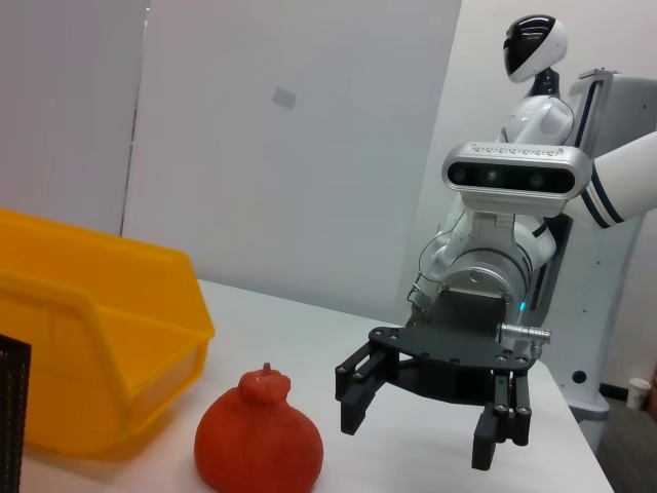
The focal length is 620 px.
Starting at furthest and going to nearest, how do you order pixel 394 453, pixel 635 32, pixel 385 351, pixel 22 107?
pixel 635 32
pixel 22 107
pixel 394 453
pixel 385 351

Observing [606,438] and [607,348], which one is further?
[606,438]

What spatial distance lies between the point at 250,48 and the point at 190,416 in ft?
1.715

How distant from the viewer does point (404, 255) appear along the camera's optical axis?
881 mm

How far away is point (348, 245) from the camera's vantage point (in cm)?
88.1

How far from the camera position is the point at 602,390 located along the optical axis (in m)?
2.941

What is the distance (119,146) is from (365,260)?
1.216ft

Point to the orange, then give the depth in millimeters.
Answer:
[259, 445], 391 millimeters

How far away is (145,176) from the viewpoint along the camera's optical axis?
88.8 cm

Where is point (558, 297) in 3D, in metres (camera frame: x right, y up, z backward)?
(0.773, -0.156, -2.052)

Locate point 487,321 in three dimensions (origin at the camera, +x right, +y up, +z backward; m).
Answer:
(0.111, -0.049, -0.422)

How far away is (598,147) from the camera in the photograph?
193.5cm

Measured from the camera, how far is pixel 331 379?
2.047 feet

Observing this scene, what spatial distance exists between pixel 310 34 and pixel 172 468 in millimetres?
594

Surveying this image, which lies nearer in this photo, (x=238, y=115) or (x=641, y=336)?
(x=238, y=115)

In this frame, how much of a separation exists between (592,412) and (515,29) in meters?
1.269

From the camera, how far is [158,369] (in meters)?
0.438

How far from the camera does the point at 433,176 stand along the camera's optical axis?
102.35 inches
